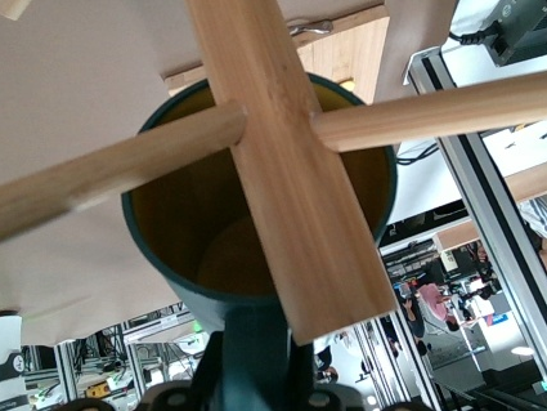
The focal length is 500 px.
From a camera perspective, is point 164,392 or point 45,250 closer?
point 164,392

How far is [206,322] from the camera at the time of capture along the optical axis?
156mm

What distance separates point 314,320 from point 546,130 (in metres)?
1.375

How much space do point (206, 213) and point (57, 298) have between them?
3.708 feet

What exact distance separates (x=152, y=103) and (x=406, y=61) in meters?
0.329

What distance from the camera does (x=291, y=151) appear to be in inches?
4.38

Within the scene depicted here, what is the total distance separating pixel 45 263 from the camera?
93.2 centimetres

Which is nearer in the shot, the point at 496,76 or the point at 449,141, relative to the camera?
the point at 449,141

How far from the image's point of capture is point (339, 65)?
22.07 inches

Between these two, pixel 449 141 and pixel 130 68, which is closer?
pixel 130 68

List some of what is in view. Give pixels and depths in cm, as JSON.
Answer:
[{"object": "peg", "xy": [43, 205], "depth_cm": 8.7}]

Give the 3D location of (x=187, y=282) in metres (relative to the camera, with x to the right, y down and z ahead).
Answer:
(-0.022, 0.020, 0.132)

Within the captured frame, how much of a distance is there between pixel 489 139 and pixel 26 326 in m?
1.292

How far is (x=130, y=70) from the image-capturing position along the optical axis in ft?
1.567

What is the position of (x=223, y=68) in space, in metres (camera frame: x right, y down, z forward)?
(-0.012, -0.033, 0.119)

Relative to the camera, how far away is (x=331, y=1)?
47.6cm

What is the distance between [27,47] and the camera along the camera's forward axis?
0.406 metres

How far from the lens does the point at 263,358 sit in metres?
0.132
